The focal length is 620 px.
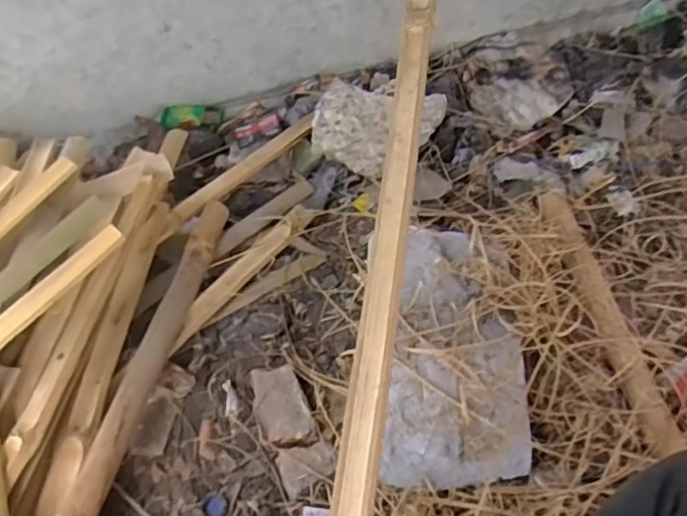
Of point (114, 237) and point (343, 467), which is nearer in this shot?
point (343, 467)

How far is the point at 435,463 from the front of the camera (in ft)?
2.339

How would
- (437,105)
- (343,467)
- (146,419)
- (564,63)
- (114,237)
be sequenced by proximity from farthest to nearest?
(564,63)
(437,105)
(146,419)
(114,237)
(343,467)

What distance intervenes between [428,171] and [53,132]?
0.688 m

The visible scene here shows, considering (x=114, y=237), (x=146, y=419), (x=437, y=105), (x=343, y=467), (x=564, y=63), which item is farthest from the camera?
(x=564, y=63)

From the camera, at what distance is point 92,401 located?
784 millimetres

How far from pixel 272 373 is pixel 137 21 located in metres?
0.625

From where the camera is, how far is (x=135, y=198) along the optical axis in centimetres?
88.8

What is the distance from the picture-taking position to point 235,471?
30.90 inches

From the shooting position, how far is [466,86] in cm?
115.3

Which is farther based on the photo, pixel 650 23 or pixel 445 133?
pixel 650 23

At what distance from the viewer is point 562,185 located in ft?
3.453

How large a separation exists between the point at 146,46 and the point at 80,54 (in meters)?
0.110

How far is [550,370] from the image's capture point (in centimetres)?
76.2

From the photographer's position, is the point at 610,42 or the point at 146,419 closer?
the point at 146,419

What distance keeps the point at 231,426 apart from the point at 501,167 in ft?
2.094

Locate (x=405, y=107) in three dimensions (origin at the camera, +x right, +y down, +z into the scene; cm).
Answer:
(5.1, -12.4, 51.2)

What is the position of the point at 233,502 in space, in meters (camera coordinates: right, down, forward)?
(-0.135, 0.299, 0.762)

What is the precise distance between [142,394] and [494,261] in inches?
19.67

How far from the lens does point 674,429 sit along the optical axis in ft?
2.386

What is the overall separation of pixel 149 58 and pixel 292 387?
2.074 ft

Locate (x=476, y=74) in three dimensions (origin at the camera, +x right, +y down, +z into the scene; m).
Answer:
(0.247, -0.341, 1.158)

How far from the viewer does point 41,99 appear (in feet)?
3.560
